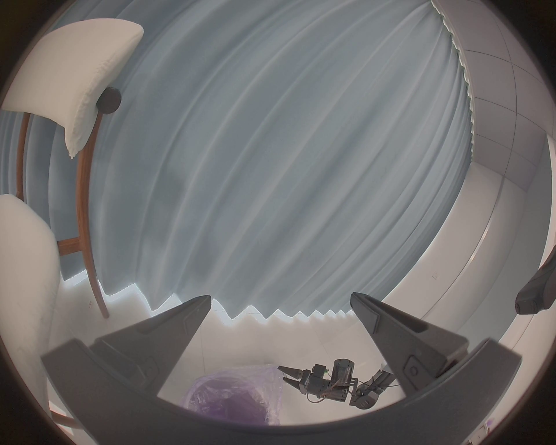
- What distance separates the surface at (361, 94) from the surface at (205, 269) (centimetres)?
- 80.0cm
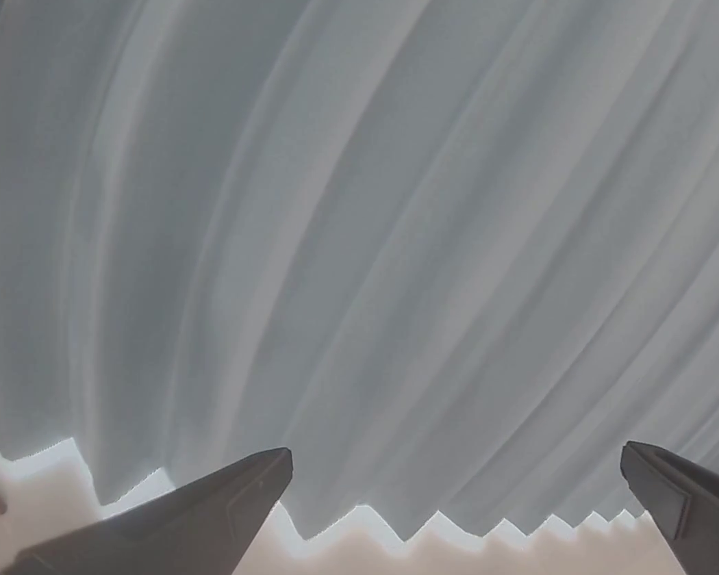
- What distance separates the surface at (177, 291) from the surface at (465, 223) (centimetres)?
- 35.6cm
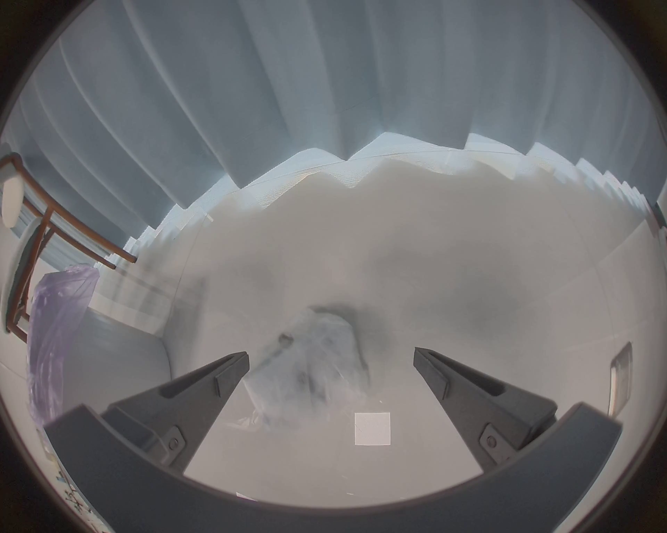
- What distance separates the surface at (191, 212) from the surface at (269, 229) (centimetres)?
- 33.0cm
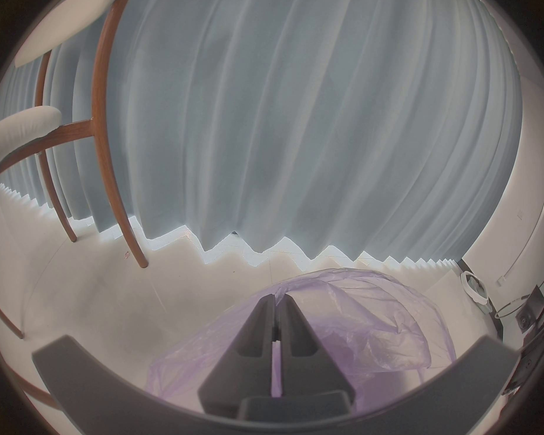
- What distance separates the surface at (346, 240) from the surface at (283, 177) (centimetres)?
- 42.1cm
